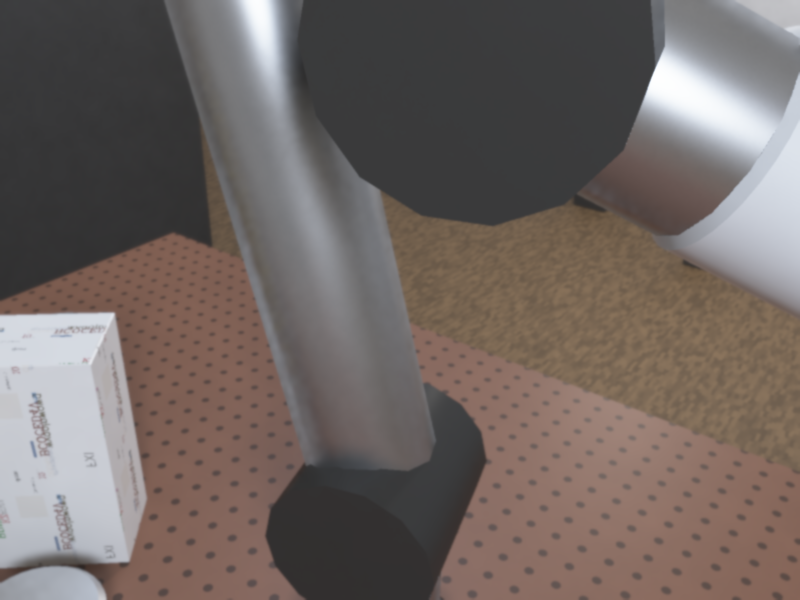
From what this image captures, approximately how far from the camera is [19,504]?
0.545 m

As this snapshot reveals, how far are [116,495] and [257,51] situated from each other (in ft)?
1.200

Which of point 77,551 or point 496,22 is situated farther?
point 77,551

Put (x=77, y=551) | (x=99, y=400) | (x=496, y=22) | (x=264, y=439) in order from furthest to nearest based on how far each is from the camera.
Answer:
(x=264, y=439)
(x=77, y=551)
(x=99, y=400)
(x=496, y=22)

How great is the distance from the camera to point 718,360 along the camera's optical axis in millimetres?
2014

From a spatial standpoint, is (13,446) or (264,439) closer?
(13,446)

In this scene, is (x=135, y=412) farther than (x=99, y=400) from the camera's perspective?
Yes

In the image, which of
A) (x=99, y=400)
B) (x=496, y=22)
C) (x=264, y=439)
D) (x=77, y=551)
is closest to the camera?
(x=496, y=22)

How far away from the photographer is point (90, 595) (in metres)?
0.508

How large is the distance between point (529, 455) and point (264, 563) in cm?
24.4

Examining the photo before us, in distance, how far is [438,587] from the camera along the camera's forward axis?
435 millimetres

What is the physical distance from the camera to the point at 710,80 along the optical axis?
0.661ft

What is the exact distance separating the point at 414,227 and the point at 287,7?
7.969ft

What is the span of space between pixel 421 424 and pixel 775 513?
396 millimetres

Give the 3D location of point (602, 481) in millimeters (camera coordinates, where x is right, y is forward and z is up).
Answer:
(168, 664, -150)

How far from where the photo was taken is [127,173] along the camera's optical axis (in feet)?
6.826

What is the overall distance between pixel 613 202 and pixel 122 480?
45.0cm

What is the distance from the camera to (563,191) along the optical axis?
19.6 centimetres

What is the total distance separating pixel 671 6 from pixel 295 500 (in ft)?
0.881

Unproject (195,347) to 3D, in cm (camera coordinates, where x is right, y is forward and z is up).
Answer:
(-21.3, 83.6, -5.0)

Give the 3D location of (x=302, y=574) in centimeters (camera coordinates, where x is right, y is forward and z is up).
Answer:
(-4.8, 39.8, -13.6)

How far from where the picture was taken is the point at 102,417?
1.708 feet

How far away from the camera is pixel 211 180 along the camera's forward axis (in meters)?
3.086
